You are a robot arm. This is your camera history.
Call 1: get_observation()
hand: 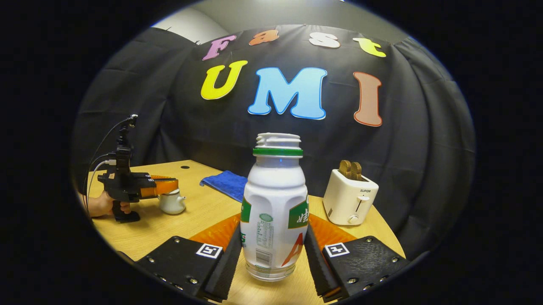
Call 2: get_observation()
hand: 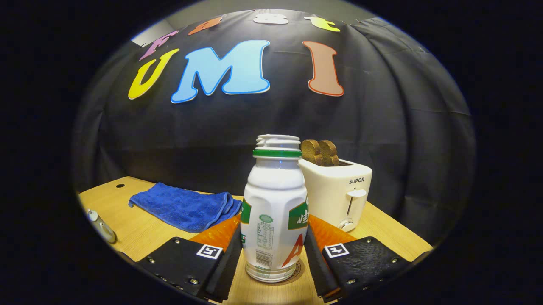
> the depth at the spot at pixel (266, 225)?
Maybe 7.9 centimeters.
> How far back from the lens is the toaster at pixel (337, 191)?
Looks like 18.2 centimeters.
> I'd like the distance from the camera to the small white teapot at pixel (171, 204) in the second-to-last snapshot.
Somewhere near 25.4 centimeters.
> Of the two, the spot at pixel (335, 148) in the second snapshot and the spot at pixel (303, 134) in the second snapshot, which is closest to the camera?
The spot at pixel (335, 148) in the second snapshot is nearer the lens.
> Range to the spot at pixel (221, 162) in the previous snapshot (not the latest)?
I'd say 67.7 centimeters.
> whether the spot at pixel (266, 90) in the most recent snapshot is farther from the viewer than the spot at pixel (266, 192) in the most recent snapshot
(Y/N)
Y.
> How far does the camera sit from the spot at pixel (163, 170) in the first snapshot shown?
53.2 centimeters or so.
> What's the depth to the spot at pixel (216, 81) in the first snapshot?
Approximately 63.4 centimeters.
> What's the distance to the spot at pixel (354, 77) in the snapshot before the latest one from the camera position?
It's 42.3 centimeters away.
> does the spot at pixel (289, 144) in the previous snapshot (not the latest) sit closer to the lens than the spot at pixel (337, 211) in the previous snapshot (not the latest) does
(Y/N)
Y.
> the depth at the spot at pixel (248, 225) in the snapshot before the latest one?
Roughly 8.6 centimeters.
